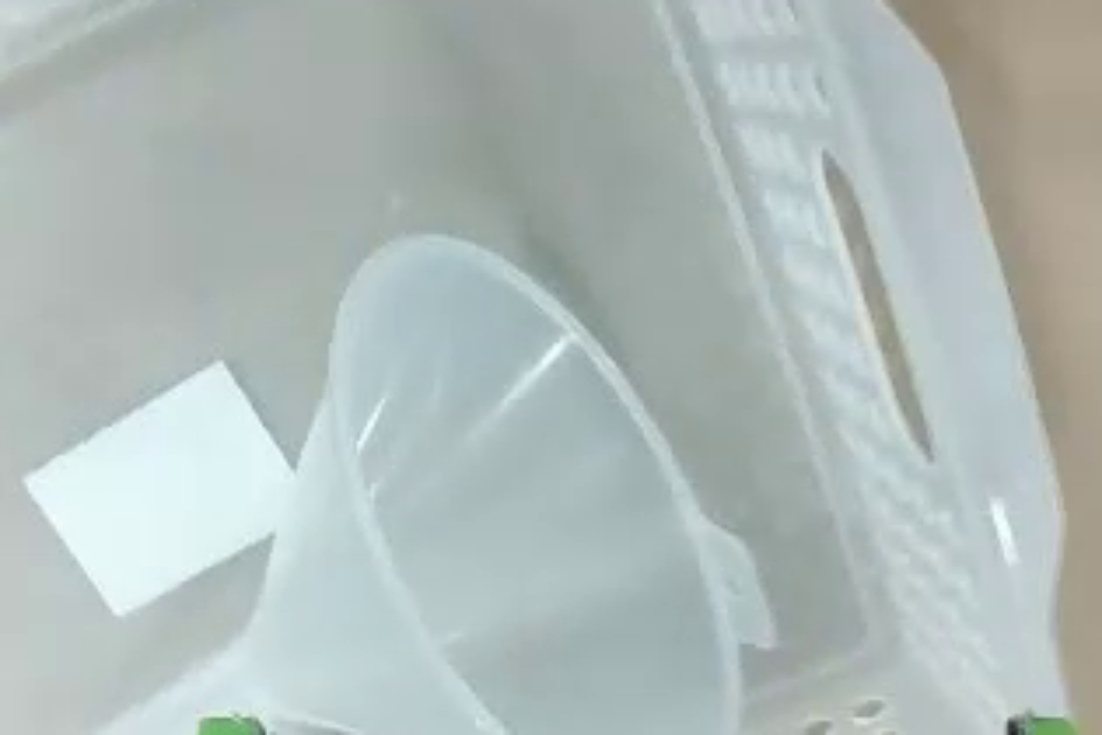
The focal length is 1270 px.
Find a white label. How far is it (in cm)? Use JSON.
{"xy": [180, 484], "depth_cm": 24.8}
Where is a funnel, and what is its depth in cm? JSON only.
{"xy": [505, 593], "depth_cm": 26.1}
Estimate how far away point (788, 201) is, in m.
0.220
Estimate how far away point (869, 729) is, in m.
0.260
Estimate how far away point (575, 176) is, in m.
0.238
